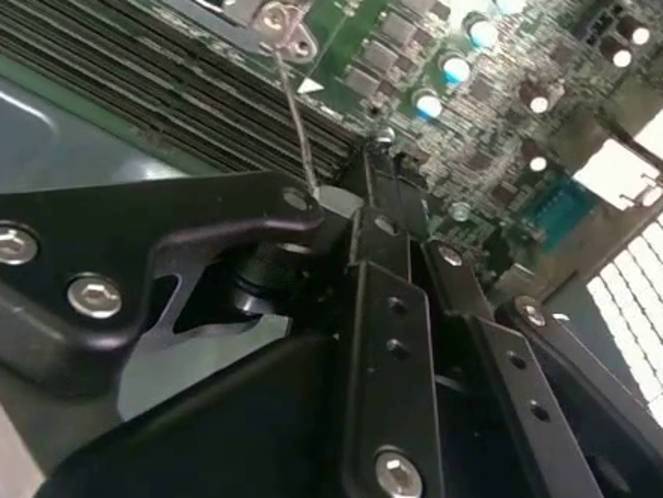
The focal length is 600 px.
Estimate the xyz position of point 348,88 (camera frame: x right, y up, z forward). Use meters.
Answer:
(0.006, 0.054, 0.200)

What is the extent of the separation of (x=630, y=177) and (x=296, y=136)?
4.34 inches

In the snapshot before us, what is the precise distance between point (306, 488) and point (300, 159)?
159mm

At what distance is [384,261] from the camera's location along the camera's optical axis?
0.109 metres

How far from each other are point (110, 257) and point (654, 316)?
0.499 ft

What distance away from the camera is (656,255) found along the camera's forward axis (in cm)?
17.8

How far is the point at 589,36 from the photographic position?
0.586 feet

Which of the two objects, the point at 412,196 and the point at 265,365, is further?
the point at 412,196

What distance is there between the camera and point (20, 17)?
18.7 centimetres

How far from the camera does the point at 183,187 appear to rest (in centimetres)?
9.7

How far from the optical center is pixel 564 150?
7.76 inches

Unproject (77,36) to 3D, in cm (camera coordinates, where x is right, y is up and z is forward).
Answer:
(-8.3, 6.9, 19.1)

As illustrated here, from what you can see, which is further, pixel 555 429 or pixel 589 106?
pixel 589 106

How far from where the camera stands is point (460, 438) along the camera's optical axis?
3.23 inches

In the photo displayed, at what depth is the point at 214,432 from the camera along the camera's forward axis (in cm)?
6.7

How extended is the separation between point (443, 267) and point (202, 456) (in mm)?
67
